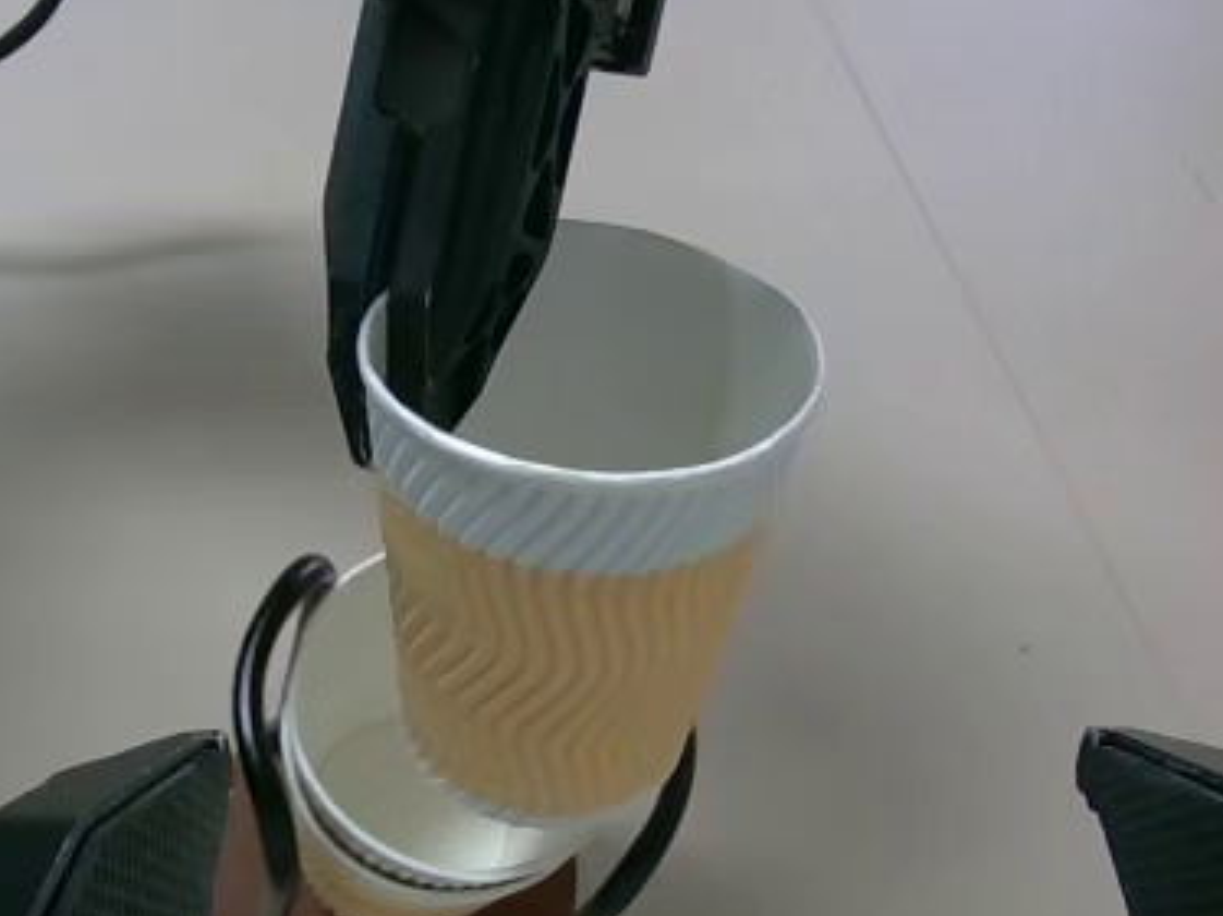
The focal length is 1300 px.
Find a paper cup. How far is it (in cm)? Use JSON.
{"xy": [577, 531], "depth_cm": 18.0}
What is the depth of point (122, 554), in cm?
37.5
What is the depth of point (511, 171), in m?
0.187
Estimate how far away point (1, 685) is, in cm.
35.1
